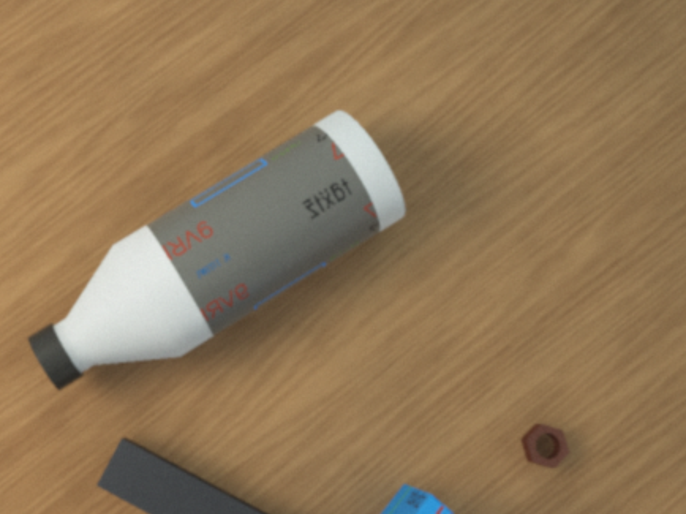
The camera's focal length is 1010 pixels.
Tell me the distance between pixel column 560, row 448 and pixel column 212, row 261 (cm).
About 20 cm
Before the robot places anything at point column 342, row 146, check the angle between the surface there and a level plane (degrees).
About 20 deg
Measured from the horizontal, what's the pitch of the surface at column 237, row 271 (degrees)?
About 27 deg
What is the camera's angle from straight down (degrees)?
About 11 deg
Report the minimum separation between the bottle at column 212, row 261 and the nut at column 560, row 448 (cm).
About 12 cm
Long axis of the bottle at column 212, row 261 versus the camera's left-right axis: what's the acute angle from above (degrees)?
About 33 deg
